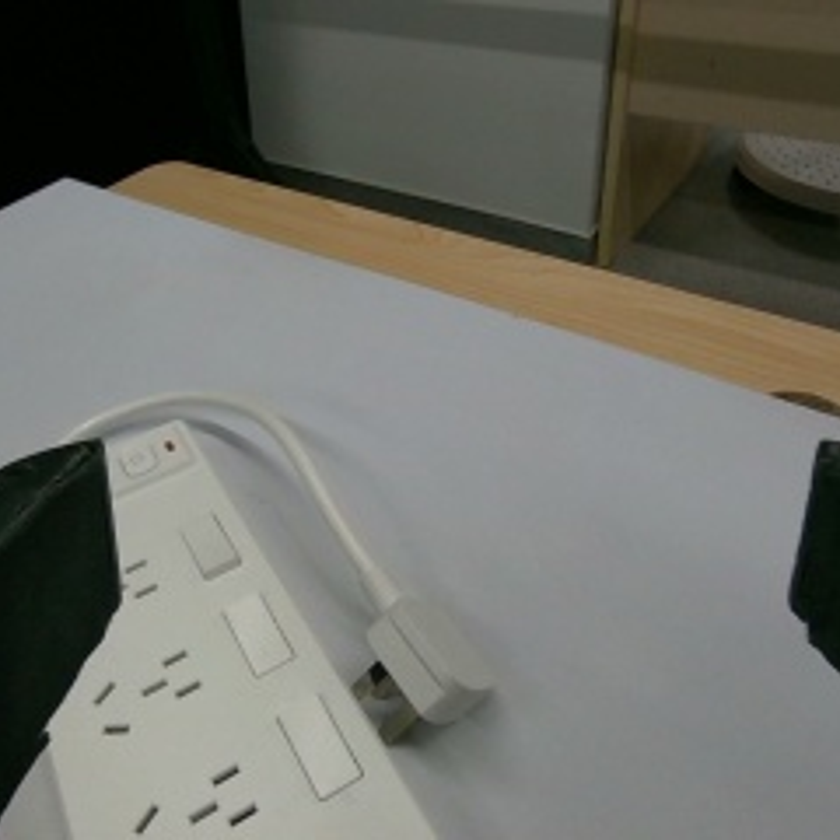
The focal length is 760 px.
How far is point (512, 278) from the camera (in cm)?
47.6
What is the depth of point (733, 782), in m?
0.22
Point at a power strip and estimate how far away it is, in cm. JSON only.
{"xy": [211, 729], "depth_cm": 22.3}
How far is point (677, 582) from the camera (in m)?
0.28
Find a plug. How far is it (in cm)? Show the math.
Position in the image: (428, 670)
Opposite edges: (375, 626), (450, 719)
Span in pixels = sqrt((450 - 375)^2 + (719 - 626)^2) = 119 px
Physical span ≈ 3.5 cm
Depth = focal length * physical span / span in pixels = 760 * 3.5 / 119 = 22.4 cm
